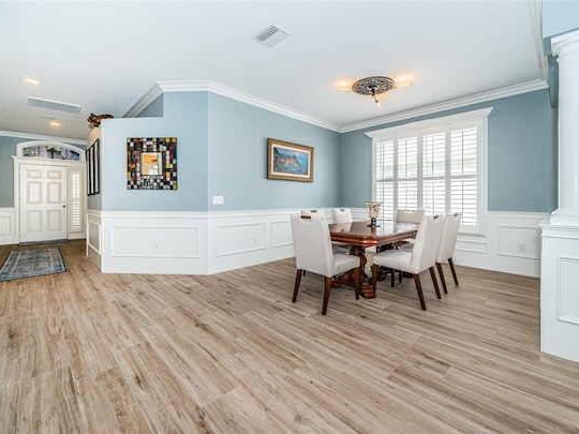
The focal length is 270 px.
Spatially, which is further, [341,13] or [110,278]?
[110,278]

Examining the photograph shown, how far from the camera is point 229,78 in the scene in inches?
144

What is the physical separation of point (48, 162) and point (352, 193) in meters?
7.51

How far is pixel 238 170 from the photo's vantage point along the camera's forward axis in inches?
166

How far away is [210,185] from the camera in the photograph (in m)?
3.89

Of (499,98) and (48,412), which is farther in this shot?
(499,98)

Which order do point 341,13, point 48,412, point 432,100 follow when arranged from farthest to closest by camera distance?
1. point 432,100
2. point 341,13
3. point 48,412

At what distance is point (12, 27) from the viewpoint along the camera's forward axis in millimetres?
2642

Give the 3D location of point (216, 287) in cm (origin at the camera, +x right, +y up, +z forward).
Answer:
(-87, -85, 329)

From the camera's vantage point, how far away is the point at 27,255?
17.4 feet

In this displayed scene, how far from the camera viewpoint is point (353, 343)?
6.44 feet

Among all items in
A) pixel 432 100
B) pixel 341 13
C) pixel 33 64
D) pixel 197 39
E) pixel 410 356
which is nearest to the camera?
pixel 410 356

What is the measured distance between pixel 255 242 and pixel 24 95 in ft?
13.6

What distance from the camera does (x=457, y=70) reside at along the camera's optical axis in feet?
10.7

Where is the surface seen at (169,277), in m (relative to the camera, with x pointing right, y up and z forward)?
(-1.60, -0.81, 3.75)

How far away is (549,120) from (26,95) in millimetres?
7517

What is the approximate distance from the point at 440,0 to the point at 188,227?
3.69 m

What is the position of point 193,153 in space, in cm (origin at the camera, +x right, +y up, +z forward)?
(-133, 88, 387)

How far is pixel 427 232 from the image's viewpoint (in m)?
2.49

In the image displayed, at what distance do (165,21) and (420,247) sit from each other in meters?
3.10

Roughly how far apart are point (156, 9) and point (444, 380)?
3.46 metres

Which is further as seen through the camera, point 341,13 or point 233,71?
point 233,71

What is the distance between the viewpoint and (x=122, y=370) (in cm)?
172
